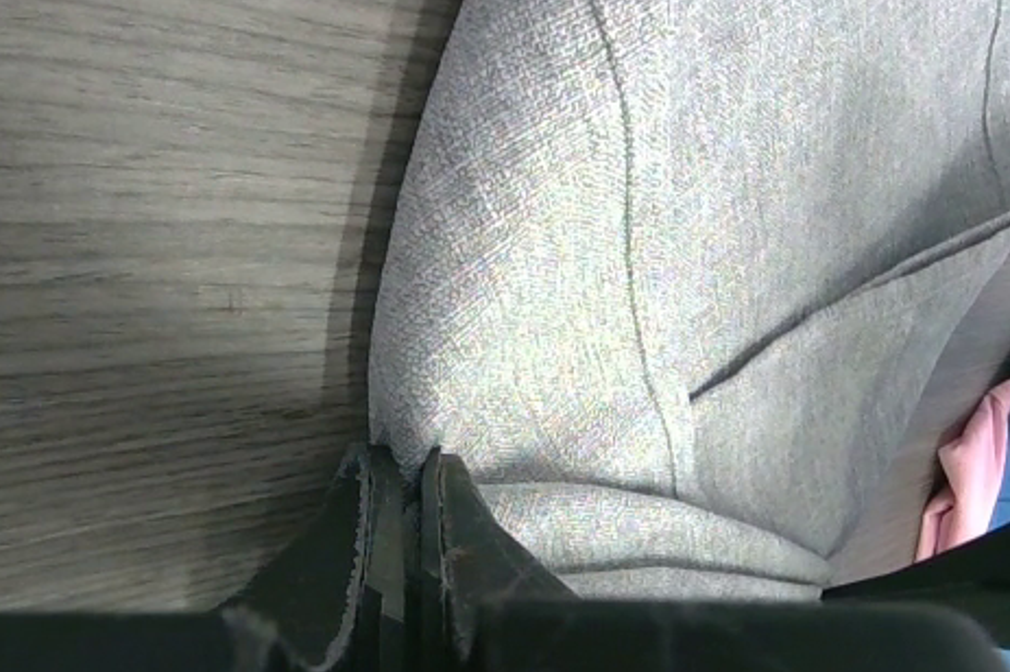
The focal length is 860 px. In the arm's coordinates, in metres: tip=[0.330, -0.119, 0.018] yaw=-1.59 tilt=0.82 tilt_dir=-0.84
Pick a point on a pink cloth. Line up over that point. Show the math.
Pink cloth: at (956, 520)
Going straight down, the gripper lands at: (392, 457)
Gap right in the picture ≈ 0.292 m
Gap up in the picture ≈ -0.117 m
Picture right, in the arm's axes = (cos(yaw), sin(yaw)) = (cos(-1.59), sin(-1.59)) = (-0.019, -1.000)
Picture up, in the arm's axes = (-sin(yaw), cos(yaw)) = (1.000, -0.019)
Move = gap right · picture right + gap up · picture up = 0.292 · (-0.019, -1.000) + (-0.117) · (1.000, -0.019) = (-0.123, -0.290) m
New position = tip + move = (0.330, -0.119) + (-0.123, -0.290) = (0.207, -0.409) m
Length of the move = √((-0.123)² + (-0.290)²) = 0.315 m
Lined up to begin with (within 0.02 m)? 0.315 ≥ 0.02, so no
